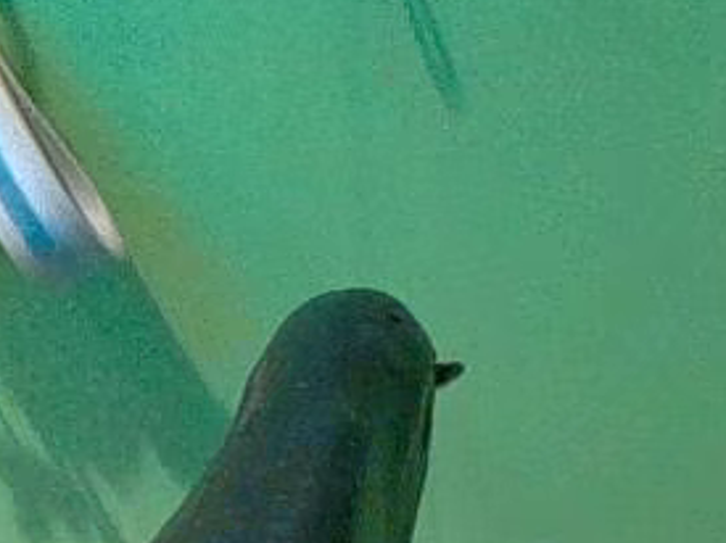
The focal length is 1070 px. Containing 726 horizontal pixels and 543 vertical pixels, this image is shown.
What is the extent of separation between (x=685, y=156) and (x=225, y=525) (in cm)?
14.7

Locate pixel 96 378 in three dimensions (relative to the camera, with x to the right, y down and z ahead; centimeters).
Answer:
(-6.1, 2.5, 26.0)

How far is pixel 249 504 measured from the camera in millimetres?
67

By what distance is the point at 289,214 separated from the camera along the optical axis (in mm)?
225

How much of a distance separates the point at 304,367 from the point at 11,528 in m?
0.23

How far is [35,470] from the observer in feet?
0.92

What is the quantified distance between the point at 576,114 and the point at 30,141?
0.323ft

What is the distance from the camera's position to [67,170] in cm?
20.6

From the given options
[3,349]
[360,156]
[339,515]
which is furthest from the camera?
[3,349]

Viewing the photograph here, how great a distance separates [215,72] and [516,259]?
0.07 meters

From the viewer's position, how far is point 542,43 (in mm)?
192

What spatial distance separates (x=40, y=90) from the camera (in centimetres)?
23.3

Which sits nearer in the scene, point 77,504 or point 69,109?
point 69,109

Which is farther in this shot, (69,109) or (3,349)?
(3,349)

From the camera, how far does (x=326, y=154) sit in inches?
8.50

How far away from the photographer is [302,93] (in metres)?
0.21

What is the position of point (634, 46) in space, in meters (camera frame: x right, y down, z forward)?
(0.048, -0.040, 0.186)

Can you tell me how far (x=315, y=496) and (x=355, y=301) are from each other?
0.110 ft

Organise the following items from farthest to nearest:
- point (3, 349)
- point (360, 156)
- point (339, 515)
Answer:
point (3, 349), point (360, 156), point (339, 515)

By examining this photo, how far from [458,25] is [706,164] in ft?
0.17

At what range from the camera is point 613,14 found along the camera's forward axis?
7.29 inches

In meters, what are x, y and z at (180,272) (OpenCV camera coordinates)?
(-0.038, 0.000, 0.240)

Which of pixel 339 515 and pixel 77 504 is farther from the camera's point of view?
pixel 77 504
